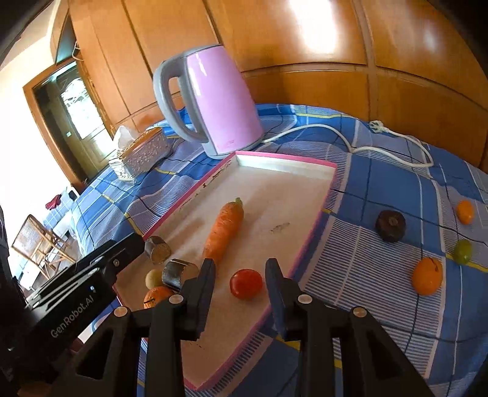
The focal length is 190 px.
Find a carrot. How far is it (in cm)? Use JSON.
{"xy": [226, 226], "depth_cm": 20.9}
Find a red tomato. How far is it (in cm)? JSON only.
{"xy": [246, 282], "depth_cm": 15.8}
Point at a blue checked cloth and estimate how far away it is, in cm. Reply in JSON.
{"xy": [346, 267], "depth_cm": 16.1}
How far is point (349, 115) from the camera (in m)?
0.343
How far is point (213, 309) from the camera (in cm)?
16.7
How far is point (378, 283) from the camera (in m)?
0.138
